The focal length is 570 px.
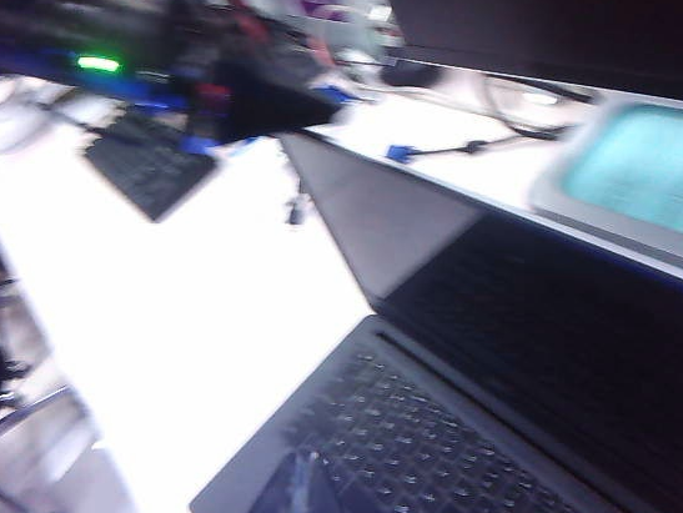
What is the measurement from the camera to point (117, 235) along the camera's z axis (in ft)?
2.820

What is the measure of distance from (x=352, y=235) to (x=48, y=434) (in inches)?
69.25

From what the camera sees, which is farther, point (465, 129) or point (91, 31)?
point (465, 129)

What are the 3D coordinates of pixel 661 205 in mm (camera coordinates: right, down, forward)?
(211, -34, 368)

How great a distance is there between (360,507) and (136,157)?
2.296 feet

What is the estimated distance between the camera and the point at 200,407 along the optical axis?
0.567m

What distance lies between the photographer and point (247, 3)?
2.955 ft

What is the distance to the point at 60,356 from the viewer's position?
72.7 cm

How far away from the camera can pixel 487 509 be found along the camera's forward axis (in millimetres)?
380

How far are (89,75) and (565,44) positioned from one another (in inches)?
10.58

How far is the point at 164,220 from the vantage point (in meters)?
0.829

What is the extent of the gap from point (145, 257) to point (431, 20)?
0.533 metres

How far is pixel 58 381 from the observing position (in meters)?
1.910

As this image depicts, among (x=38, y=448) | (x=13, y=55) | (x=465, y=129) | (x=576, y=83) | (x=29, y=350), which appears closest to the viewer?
(x=13, y=55)

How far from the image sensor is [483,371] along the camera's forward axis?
0.406 m

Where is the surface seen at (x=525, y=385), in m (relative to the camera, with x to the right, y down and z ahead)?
(0.120, 0.084, 0.372)

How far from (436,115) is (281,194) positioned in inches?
8.78

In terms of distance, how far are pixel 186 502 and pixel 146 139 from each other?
2.060ft

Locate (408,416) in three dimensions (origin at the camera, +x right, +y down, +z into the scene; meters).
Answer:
(0.053, 0.125, 0.447)

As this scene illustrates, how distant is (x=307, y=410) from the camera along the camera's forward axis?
493 millimetres

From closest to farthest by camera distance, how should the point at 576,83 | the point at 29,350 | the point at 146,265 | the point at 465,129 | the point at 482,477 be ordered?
the point at 576,83
the point at 482,477
the point at 465,129
the point at 146,265
the point at 29,350

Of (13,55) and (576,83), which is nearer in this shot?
(13,55)

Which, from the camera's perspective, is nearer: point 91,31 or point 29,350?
point 91,31
